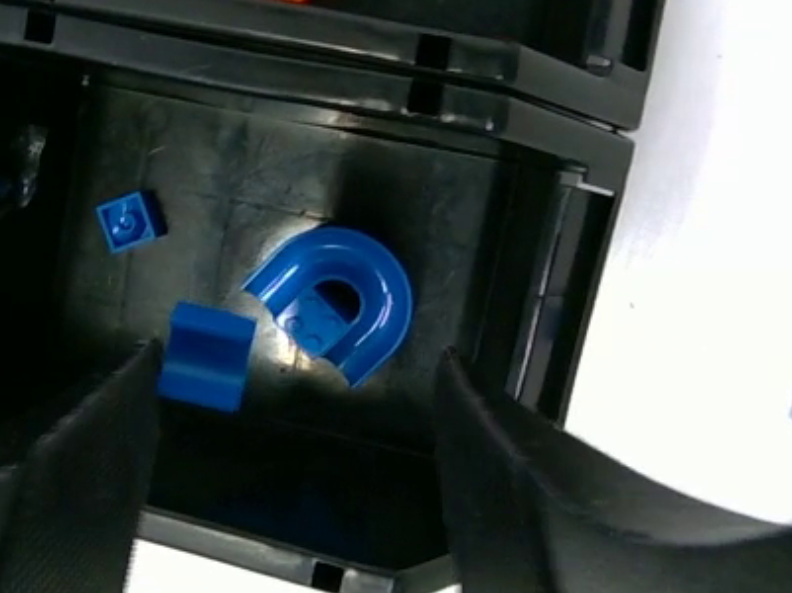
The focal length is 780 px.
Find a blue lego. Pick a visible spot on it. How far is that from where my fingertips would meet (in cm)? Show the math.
Where the fingertips would meet: at (294, 358), depth ≈ 14.9 cm
Blue lego: at (356, 329), depth ≈ 23.8 cm
Ahead = object depth - fingertip depth = 23.8 - 14.9 = 8.9 cm
Right of the fingertips ≈ 1.5 cm
Down from the fingertips ≈ 0.2 cm
Straight-line distance = √(ahead² + right² + down²) = √(8.9² + 1.5² + 0.2²) = 9.0 cm
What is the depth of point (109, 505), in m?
0.114
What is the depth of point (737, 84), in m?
0.228
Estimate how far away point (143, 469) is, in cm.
13.5
